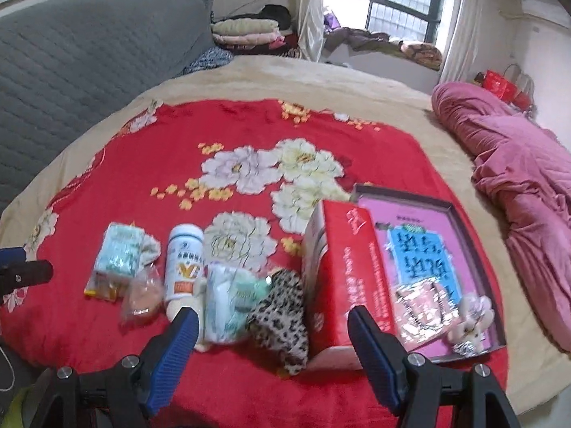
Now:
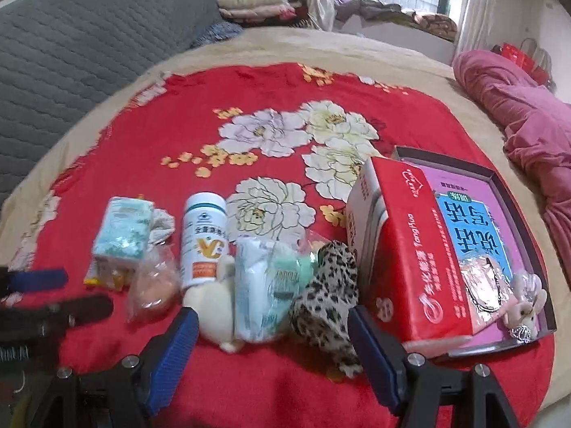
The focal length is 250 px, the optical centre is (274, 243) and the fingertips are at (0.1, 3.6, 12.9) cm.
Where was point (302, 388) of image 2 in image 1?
[255, 382]
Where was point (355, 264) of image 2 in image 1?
[301, 287]
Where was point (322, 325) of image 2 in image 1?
[268, 331]
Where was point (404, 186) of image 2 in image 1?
[346, 225]
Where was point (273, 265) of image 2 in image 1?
[234, 286]
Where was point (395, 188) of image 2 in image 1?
[337, 226]
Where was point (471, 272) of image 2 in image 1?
[415, 295]
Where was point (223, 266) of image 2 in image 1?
[198, 285]
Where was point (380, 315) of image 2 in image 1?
[315, 326]
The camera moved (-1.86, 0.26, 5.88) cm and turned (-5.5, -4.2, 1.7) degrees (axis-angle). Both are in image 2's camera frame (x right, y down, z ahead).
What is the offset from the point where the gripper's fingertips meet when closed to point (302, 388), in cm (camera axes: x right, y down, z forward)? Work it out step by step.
Match in image 1: (255, 382)
Lens distortion: significant, but it mostly cancels in the depth
Without the rotation = (255, 382) rotated by (5.5, 4.2, -1.7) degrees = (277, 352)
Shift in y = 352 - 388 = -36 px
Pixels from centre = 352 - 243 = 109 px
Depth = (focal length · move down - pixels from centre · move ahead) / shift = (250 · 0.26 - 109 · 5.88) / (-36) = (65 - 640.92) / (-36) = -575.92 / (-36) = 16.0 cm
Right of the camera ≈ 2.0 cm
Down from the camera ≈ 10.6 cm
Offset = (right, down, depth) - fingertips = (2.0, 10.6, 16.0) - (0.1, 3.6, 12.9) = (1.9, 7.0, 3.1) cm
Between the fingers? no
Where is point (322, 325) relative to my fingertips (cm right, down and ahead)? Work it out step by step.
Match in image 1: (268, 331)
Lens distortion: small
Without the rotation = (268, 331) rotated by (5.5, 4.2, -1.7) degrees = (288, 305)
Shift in x = 288 - 322 = -34 px
Pixels from centre = 288 - 274 = 14 px
Depth = (focal length · move right - pixels from centre · move ahead) / shift = (250 · (-1.86) - 14 · 5.88) / (-34) = (-465 - 82.32) / (-34) = -547.32 / (-34) = 16.1 cm
Right of the camera ≈ 3.2 cm
Down from the camera ≈ 5.6 cm
Offset = (right, down, depth) - fingertips = (3.2, 5.6, 16.1) - (0.1, 3.6, 12.9) = (3.1, 2.0, 3.2) cm
Between the fingers? no
